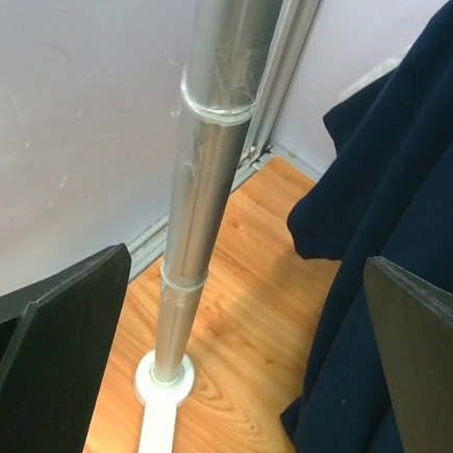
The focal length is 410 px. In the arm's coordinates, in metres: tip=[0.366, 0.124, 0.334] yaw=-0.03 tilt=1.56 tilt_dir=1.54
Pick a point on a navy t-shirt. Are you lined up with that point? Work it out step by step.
Navy t-shirt: pixel (450, 166)
Where the gripper would land if lowered vertically: (174, 430)
Offset right in the picture ≈ 0.116 m
Offset up in the picture ≈ 0.085 m
Picture right, in the arm's axes = (cos(yaw), sin(yaw)) = (cos(-0.03), sin(-0.03)) = (1.000, -0.030)
Picture up, in the arm's axes = (-sin(yaw), cos(yaw)) = (0.030, 1.000)
Move = offset right × picture right + offset up × picture up = 0.116 × (1.000, -0.030) + 0.085 × (0.030, 1.000) = (0.119, 0.082) m
Target = tip + move = (0.366, 0.124) + (0.119, 0.082) = (0.485, 0.206) m
Distance to move = √(0.119² + 0.082²) = 0.145 m
Lined up (within 0.02 m)? 0.145 ≥ 0.02, so no
